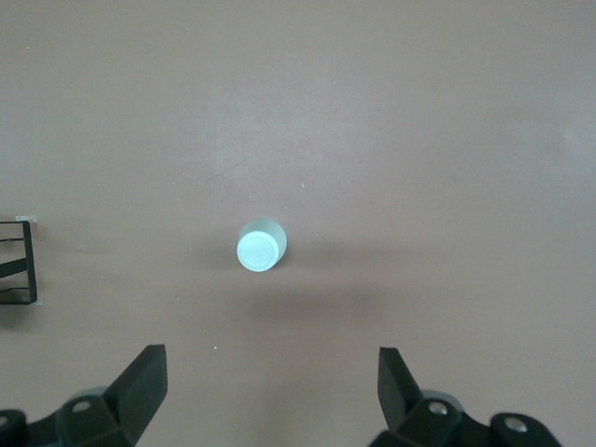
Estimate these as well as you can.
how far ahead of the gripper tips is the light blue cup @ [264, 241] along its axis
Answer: 316 millimeters ahead.
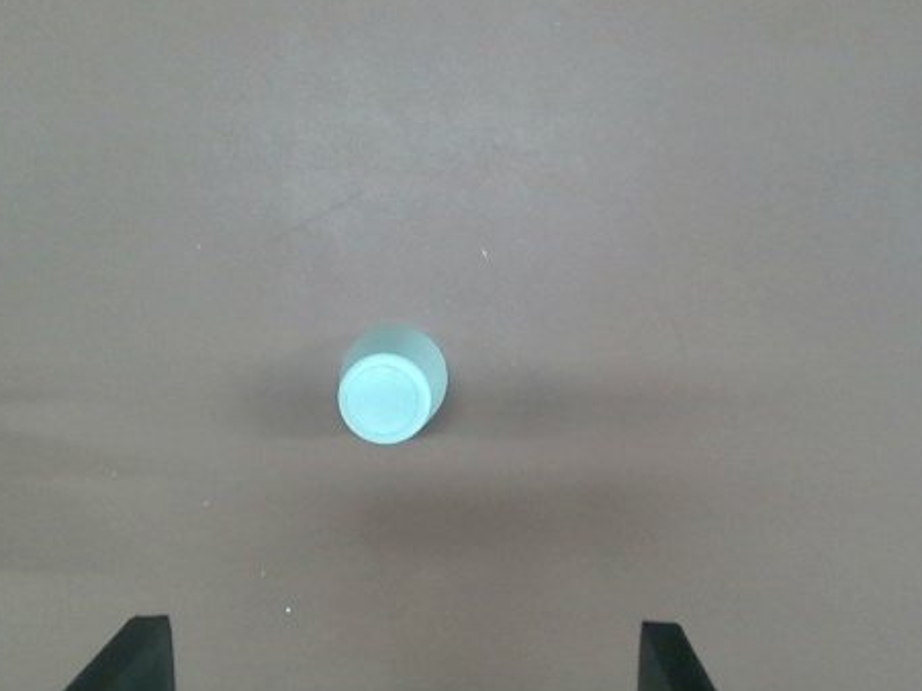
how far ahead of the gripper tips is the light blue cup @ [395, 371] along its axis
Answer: 313 millimeters ahead.
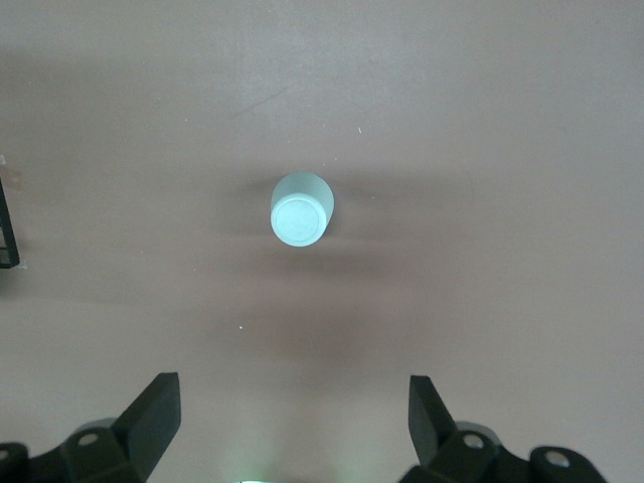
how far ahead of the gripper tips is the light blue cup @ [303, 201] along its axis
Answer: 229 millimeters ahead.
